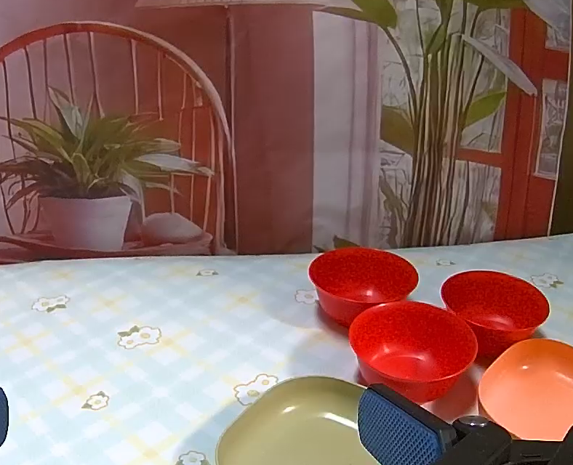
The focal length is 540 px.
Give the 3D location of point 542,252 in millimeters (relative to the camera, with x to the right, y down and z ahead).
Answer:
(359, 24, 688)

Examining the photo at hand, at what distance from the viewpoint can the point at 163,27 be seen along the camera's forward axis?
62.3cm

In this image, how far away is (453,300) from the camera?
535mm

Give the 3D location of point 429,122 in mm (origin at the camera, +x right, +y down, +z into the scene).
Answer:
(195, -146, 697)

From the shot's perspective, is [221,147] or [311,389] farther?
[221,147]

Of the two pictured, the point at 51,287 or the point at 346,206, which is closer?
the point at 51,287

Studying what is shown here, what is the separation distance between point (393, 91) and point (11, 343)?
21.65 inches

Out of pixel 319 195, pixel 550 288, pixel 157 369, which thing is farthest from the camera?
pixel 319 195

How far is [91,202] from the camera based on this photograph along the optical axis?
71.3 centimetres

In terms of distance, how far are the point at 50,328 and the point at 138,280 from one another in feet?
0.429

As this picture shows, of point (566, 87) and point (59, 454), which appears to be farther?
point (566, 87)

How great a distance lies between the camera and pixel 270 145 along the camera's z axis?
0.705m

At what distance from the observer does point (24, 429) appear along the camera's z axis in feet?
1.261

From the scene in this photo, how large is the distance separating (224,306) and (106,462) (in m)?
0.239

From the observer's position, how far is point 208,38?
63.5cm

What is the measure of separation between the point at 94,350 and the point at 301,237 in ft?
1.183

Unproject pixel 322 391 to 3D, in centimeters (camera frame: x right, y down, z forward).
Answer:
(3.1, 12.7, 42.0)

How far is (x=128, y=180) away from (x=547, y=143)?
601 millimetres

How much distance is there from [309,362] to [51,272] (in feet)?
1.178

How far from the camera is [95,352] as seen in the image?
1.615ft

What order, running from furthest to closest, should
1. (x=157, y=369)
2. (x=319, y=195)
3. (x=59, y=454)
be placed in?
(x=319, y=195), (x=157, y=369), (x=59, y=454)

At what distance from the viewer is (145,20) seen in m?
0.618

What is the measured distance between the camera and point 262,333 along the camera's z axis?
528 millimetres
